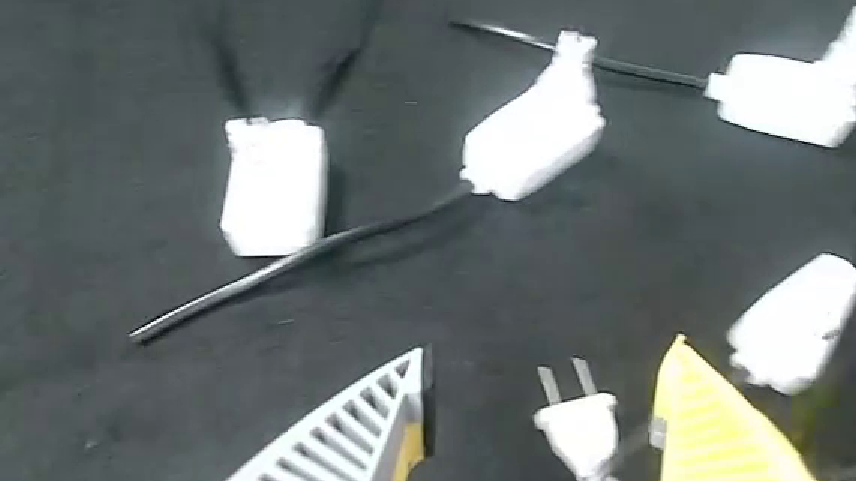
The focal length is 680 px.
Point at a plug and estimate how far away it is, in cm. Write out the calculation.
Pixel: (541, 132)
Edges: (482, 193), (591, 76)
Apparent size = √((591 − 482)² + (193 − 76)²) = 160 px
Actual size ≈ 6.1 cm
Distance = focal length × actual size ÷ apparent size = 680 × 6.1 ÷ 160 = 25.9 cm
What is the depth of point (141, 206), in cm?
26.2
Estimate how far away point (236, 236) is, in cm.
24.3
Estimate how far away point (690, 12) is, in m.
0.343
